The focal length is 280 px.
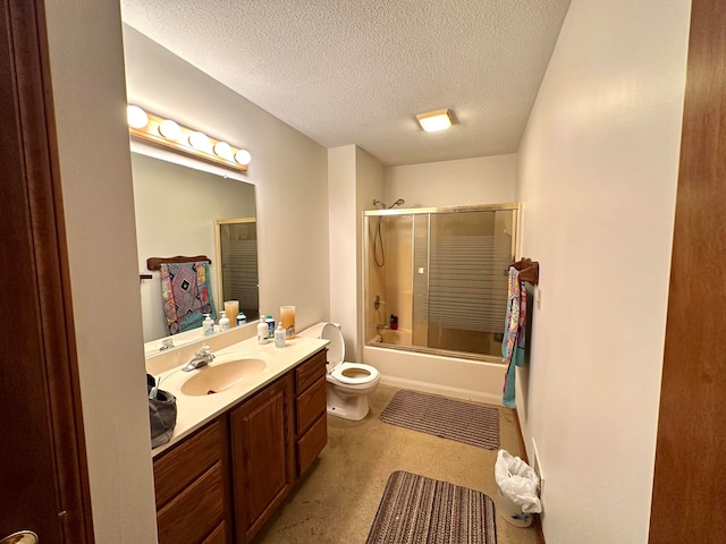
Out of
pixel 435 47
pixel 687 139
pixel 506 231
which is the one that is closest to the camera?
pixel 687 139

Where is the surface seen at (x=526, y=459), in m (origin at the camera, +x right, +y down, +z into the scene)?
(1.10, 1.26, 1.91)

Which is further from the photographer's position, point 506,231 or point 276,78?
point 506,231

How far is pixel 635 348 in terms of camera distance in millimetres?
665

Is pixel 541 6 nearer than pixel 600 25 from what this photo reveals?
No

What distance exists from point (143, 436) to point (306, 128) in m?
2.44

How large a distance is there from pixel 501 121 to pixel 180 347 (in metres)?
2.86

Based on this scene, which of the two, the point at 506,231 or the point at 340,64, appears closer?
the point at 340,64

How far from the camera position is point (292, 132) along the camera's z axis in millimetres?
2482

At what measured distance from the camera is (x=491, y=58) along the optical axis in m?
1.60

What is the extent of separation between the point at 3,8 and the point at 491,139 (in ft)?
10.1

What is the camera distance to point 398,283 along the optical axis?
145 inches

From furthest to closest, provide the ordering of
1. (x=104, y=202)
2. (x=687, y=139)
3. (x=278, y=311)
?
(x=278, y=311) → (x=104, y=202) → (x=687, y=139)

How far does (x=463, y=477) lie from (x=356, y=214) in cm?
236

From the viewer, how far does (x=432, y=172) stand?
350cm

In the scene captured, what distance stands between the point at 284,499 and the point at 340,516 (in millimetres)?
330

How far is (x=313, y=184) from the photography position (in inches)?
110

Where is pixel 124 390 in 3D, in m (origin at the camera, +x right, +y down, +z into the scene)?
(-0.60, 0.30, 0.71)

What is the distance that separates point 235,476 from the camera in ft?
4.08

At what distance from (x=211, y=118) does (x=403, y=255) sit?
245cm

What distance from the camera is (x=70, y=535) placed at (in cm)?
55

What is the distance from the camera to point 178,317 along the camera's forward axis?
1.66m

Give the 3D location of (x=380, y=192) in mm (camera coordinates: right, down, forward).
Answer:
(222, -1008, 3586)
